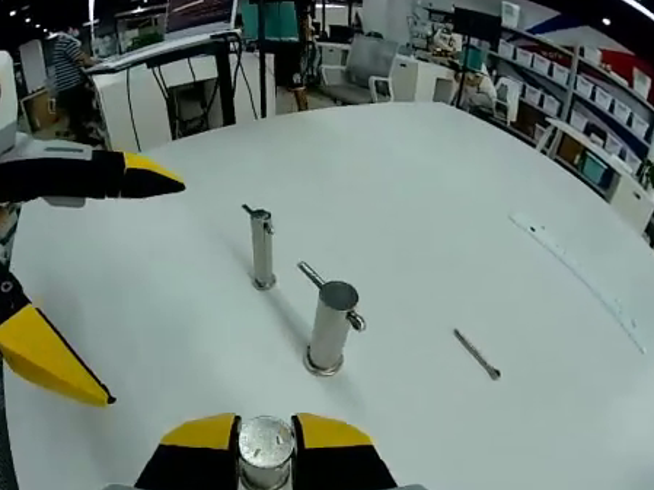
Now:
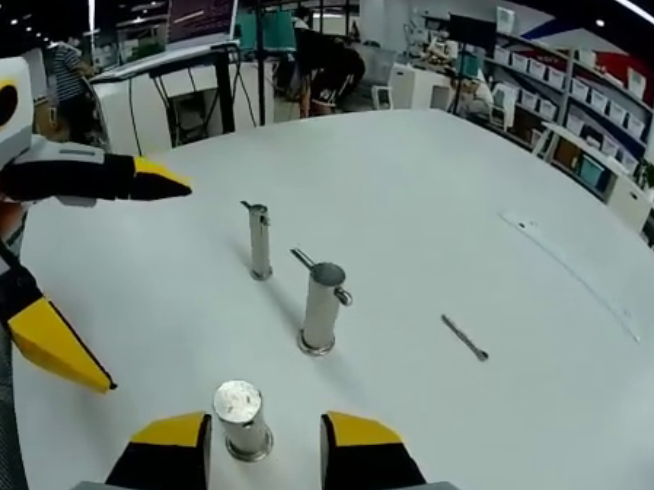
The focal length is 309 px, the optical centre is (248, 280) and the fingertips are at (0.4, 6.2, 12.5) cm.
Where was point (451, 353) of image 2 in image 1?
[463, 371]
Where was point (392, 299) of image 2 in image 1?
[402, 313]
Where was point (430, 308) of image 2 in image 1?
[439, 321]
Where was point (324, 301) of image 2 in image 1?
[334, 324]
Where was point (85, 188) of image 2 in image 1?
[72, 187]
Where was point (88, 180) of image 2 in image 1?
[75, 178]
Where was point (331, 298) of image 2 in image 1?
[342, 321]
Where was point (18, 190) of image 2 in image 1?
[2, 191]
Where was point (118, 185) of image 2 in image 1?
[108, 183]
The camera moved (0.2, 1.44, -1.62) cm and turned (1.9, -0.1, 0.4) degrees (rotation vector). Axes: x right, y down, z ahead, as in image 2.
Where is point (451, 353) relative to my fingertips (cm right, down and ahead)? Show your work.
Same point in image 1: (463, 371)
Lens distortion: too large to triangulate
Depth by eye ≈ 18.5 cm
Right of the camera ≈ 14.8 cm
Down from the camera ≈ 5.3 cm
From the fingertips = (right, down, depth) − fingertips = (14.8, 5.3, 18.5) − (0.4, 6.2, 12.5) = (14.4, -0.9, 6.0) cm
Between the fingers? no
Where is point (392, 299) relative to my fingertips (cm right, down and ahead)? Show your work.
Same point in image 1: (402, 313)
Lens distortion: noticeable, but triangulation still works here
With the camera's turn undone = (402, 313) rotated by (-1.9, 0.1, -0.4) degrees = (404, 322)
Parallax in y = 322 − 299 = 23 px
Pixels from centre = 322 − 280 = 42 px
Depth = (focal length × move down − pixels from centre × move ahead) / parallax = (309 × 1.44 − 42 × (-1.62)) / 23 = (444.96 − (-68.04)) / 23 = 513 / 23 = 22.3 cm
Right of the camera ≈ 11.2 cm
Down from the camera ≈ 1.5 cm
From the fingertips = (right, down, depth) − fingertips = (11.2, 1.5, 22.3) − (0.4, 6.2, 12.5) = (10.8, -4.7, 9.8) cm
Between the fingers? no
